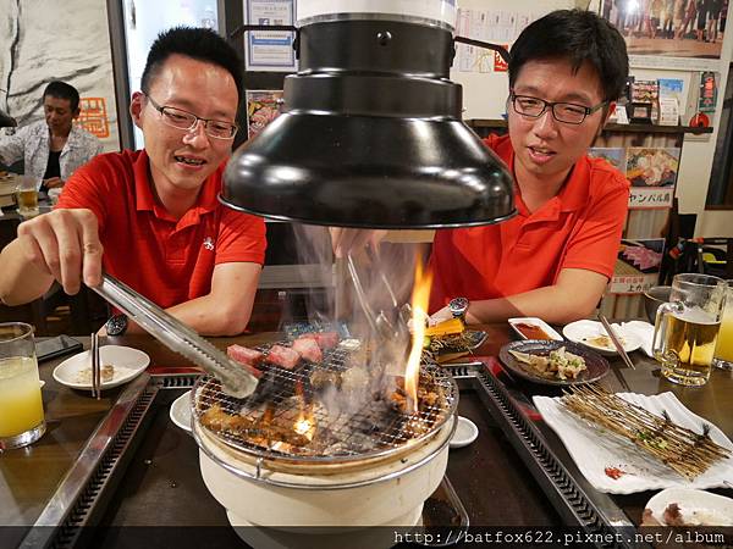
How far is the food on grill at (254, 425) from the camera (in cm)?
44.6
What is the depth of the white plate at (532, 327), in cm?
79.7
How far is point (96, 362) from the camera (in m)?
0.582
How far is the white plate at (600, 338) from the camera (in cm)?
76.9
